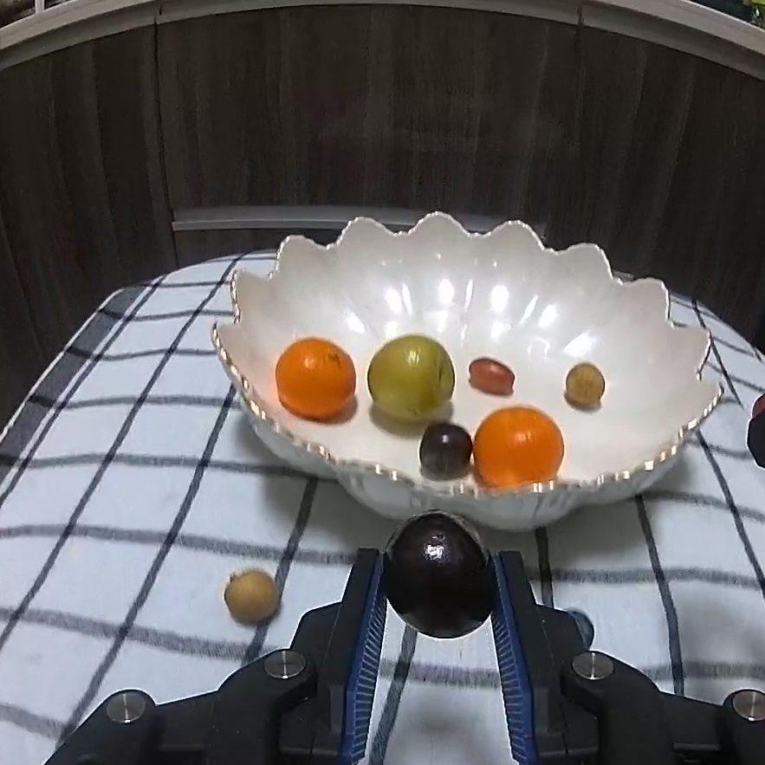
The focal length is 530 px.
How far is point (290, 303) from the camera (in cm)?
33.2
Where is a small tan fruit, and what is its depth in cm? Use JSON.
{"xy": [251, 596], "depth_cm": 20.1}
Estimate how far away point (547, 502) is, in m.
0.199
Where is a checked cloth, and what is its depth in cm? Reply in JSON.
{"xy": [55, 535], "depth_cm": 22.0}
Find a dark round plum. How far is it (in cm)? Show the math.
Position in the image: (437, 574)
Edge pixels: (395, 534), (483, 622)
Apparent size = sqrt((483 - 395)^2 + (622 - 534)^2) = 124 px
Physical size ≈ 2.8 cm
Depth = focal length * physical size / apparent size = 530 * 2.8 / 124 = 12.0 cm
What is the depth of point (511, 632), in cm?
8.7
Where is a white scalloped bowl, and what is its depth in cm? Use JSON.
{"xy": [635, 327], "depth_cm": 34.1}
